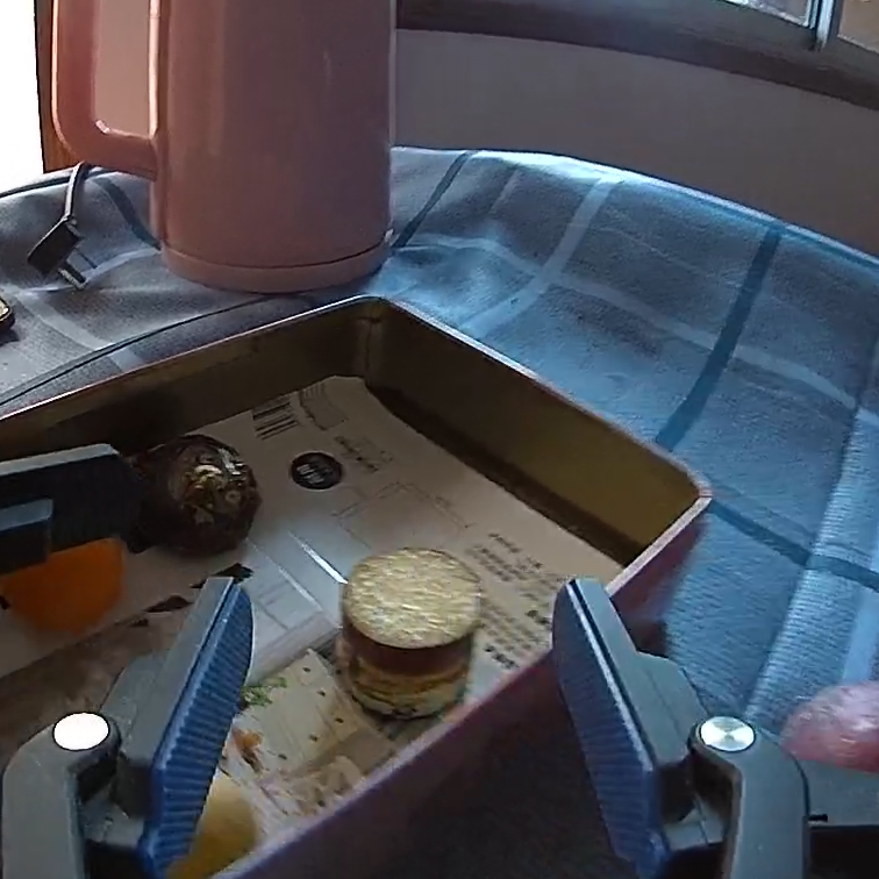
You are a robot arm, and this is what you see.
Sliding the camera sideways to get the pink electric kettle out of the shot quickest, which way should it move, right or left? Right
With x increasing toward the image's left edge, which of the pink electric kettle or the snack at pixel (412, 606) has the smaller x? The snack
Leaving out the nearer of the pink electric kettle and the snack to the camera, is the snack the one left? No
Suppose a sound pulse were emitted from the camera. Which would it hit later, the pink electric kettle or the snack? The pink electric kettle
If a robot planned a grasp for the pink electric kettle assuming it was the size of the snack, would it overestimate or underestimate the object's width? Underestimate
